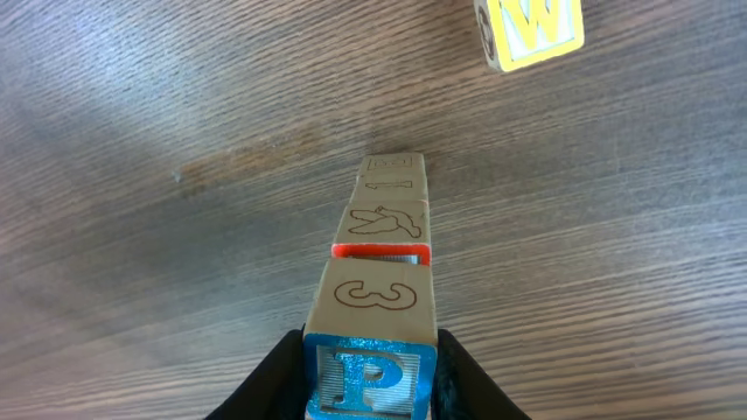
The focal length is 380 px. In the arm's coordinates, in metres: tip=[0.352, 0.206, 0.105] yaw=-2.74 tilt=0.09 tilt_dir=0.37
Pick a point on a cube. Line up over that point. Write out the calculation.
Cube: at (369, 331)
Where the gripper would land: (369, 348)
Offset right in the picture ≈ 0.001 m
Offset up in the picture ≈ 0.012 m
Picture right, in the arm's axes = (cos(yaw), sin(yaw)) = (cos(-2.74), sin(-2.74)) = (-0.920, -0.391)
Picture up, in the arm's axes = (-sin(yaw), cos(yaw)) = (0.391, -0.920)
Move = offset right · picture right + offset up · picture up = 0.001 · (-0.920, -0.391) + 0.012 · (0.391, -0.920) = (0.004, -0.011) m
Target = tip + move = (0.352, 0.206) + (0.004, -0.011) = (0.356, 0.195) m
Distance to move = √(0.004² + (-0.011)²) = 0.012 m
Lined up before the move (within 0.02 m)? 0.012 < 0.02, so yes
